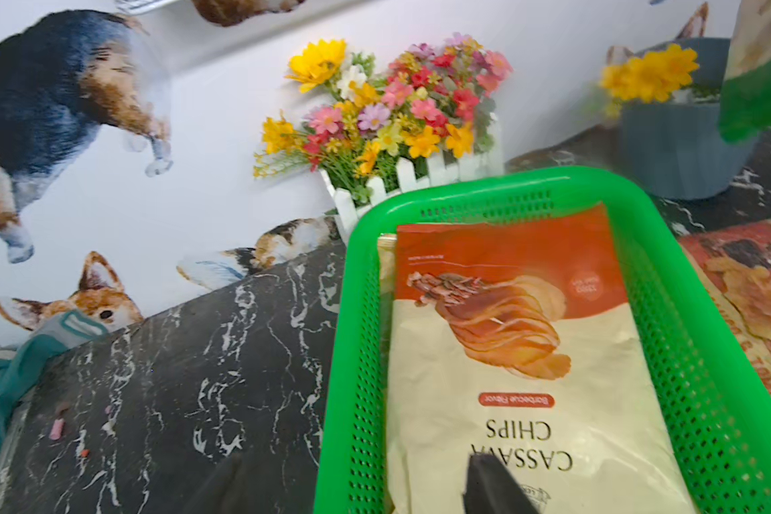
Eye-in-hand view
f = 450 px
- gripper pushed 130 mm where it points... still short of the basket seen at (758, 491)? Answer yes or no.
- no
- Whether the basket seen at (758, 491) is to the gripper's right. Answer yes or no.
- yes
